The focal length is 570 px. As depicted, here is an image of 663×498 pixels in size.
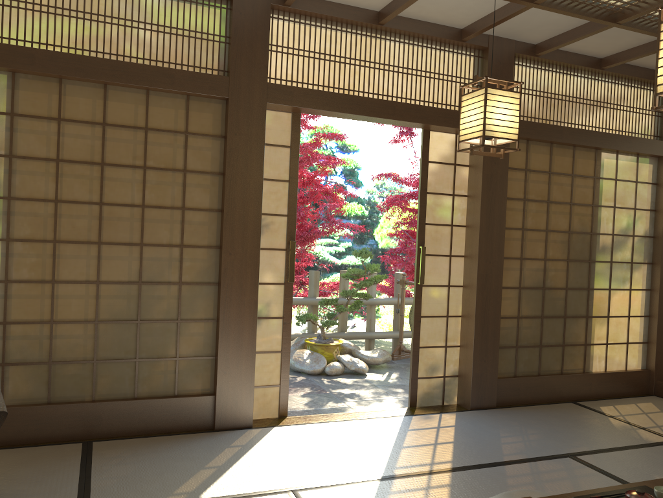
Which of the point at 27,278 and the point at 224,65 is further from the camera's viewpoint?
the point at 224,65

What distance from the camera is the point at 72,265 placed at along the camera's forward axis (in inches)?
141

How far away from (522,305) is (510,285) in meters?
0.22

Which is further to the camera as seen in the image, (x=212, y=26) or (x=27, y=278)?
(x=212, y=26)

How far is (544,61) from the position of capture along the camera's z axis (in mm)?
4856

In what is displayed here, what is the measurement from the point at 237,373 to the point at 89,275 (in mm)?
1151

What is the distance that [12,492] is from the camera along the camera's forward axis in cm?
283

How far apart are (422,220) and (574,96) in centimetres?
182

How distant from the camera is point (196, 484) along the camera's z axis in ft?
9.87

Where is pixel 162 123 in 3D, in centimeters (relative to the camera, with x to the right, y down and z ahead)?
(-111, -82, 375)

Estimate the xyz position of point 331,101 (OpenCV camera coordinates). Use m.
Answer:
(0.00, -1.05, 4.09)

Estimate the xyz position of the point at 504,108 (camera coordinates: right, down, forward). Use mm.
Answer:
(870, -704, 2883)

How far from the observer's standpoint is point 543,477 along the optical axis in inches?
130

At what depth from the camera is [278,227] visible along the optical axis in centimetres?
418

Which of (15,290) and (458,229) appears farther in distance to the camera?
(458,229)

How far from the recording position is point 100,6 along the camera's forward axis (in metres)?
3.59

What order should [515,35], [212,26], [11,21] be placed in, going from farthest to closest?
1. [515,35]
2. [212,26]
3. [11,21]

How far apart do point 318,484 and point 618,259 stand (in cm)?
367

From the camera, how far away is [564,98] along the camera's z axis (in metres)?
4.98

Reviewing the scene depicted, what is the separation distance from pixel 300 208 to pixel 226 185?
3.55m

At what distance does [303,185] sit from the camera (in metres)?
7.90

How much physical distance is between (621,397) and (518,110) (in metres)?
3.56

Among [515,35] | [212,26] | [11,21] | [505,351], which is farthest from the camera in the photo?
[505,351]
